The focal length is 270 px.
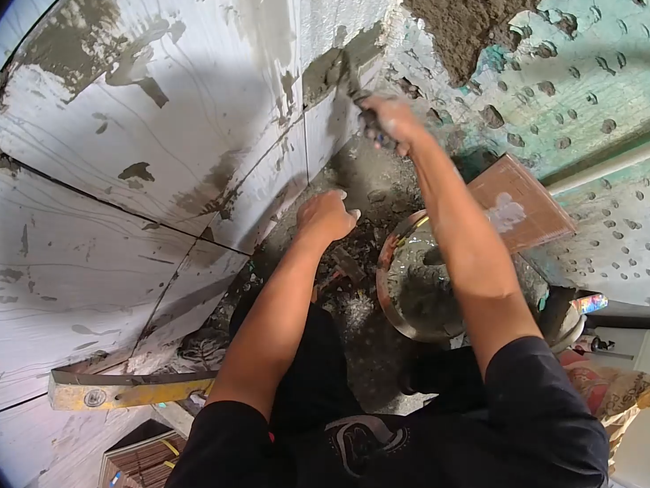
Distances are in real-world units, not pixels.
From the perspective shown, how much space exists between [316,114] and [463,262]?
0.353 meters

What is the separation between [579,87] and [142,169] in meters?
0.564

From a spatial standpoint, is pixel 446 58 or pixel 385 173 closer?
pixel 446 58

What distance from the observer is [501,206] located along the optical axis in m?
0.548

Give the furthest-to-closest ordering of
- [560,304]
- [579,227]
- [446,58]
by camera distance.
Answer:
1. [560,304]
2. [579,227]
3. [446,58]

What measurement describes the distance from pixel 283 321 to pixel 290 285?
1.85 inches

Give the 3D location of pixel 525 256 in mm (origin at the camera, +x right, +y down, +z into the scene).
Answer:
(669, 42, 738)

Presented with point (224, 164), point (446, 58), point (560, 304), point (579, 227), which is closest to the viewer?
point (224, 164)

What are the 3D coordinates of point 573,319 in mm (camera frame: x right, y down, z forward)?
(806, 254, 591)

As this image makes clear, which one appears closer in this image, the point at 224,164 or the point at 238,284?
the point at 224,164

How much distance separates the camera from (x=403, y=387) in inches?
27.11

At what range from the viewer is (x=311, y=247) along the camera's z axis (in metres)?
0.369

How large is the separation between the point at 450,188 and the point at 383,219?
430 millimetres

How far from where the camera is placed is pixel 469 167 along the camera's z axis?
2.029 feet

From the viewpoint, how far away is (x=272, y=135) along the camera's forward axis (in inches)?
14.73

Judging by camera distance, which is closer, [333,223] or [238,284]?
[333,223]

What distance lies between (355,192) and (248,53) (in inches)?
23.48

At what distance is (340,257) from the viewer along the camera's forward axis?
695mm

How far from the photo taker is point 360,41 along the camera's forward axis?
39.4 centimetres

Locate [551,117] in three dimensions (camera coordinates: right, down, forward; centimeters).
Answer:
(38.4, -22.5, 31.2)

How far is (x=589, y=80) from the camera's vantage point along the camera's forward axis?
0.647 ft

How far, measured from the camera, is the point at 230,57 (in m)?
0.187

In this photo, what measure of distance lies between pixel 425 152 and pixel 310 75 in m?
0.222
